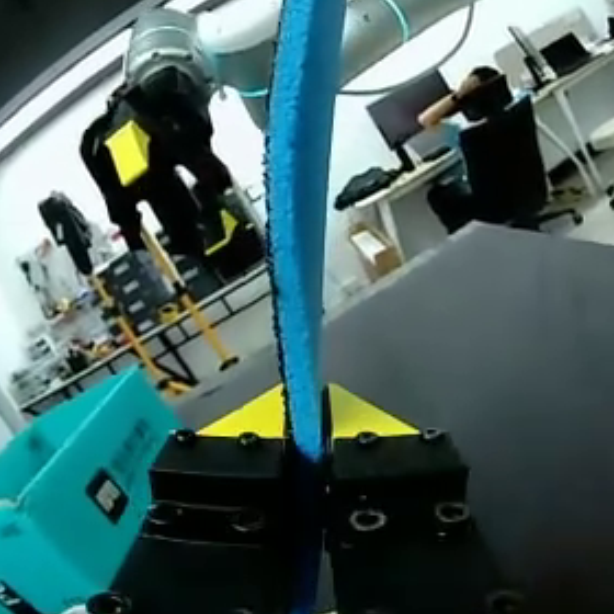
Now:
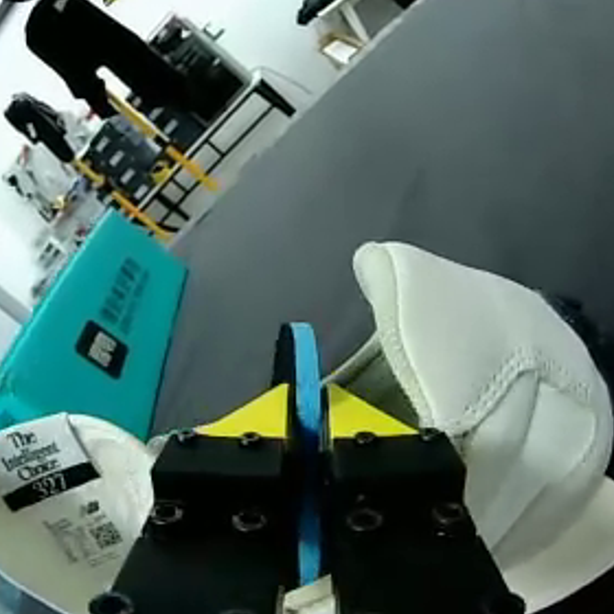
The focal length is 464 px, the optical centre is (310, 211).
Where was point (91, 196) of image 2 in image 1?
[95, 311]
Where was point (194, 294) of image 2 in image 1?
hidden
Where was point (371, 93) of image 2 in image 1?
[394, 324]
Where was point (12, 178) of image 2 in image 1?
[25, 264]
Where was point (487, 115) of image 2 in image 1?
[491, 390]
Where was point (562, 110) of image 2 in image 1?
[551, 404]
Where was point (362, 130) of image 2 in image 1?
[381, 365]
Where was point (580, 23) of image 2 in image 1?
[587, 317]
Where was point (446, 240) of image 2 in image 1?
hidden
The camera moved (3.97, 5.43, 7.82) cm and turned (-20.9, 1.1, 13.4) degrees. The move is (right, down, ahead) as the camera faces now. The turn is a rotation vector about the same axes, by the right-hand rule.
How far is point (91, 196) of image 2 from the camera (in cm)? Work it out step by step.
Match in image 1: (95, 311)
Lens distortion: too large to triangulate
Depth ≈ 318.5 cm
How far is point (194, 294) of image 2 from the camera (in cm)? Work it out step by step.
Match in image 1: hidden, so can't triangulate
Depth ≈ 59.8 cm
